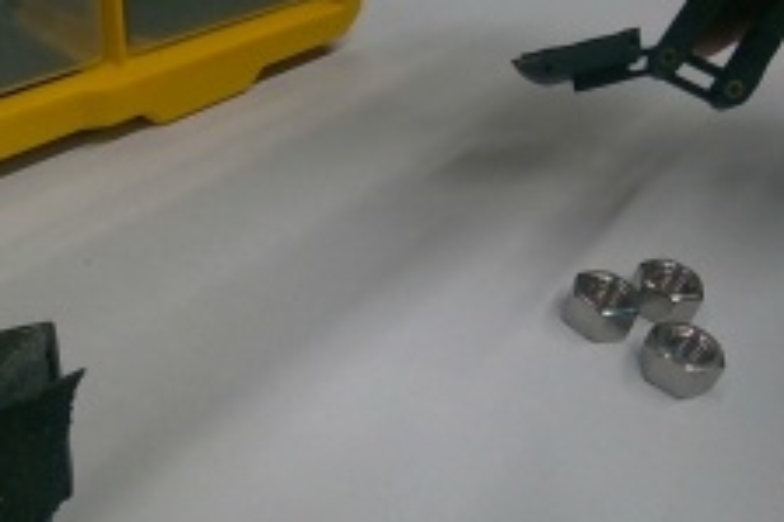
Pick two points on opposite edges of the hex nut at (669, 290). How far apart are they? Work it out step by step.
Actual span ≈ 2.1 cm
Edges: (638, 290), (701, 290)
Apparent span = 701 - 638 = 63 px
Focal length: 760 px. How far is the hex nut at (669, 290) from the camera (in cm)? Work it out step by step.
Distance from the camera = focal length · actual span / apparent span = 760 · 2.1 / 63 = 25.3 cm
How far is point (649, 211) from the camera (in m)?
0.305
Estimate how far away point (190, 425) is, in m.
0.195
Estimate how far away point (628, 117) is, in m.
0.368
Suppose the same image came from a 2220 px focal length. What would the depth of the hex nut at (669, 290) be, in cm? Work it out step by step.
Distance from the camera = focal length · actual span / apparent span = 2220 · 2.1 / 63 = 74.0 cm
